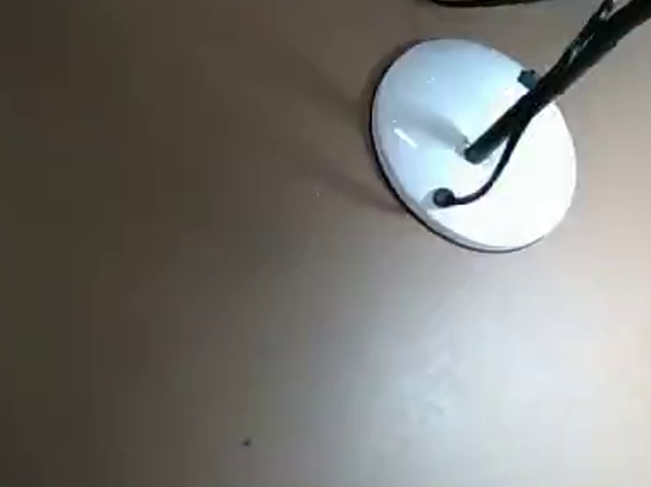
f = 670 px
Measured from the camera, the spot at column 340, row 33 sits behind the spot at column 527, row 436 by 61 mm.
From the viewpoint of this photo, the spot at column 42, row 33 is 349 mm away.
The spot at column 245, row 155 has a depth from the camera of 366 mm.
The spot at column 527, row 436 and the spot at column 620, row 197 are 193 mm apart.
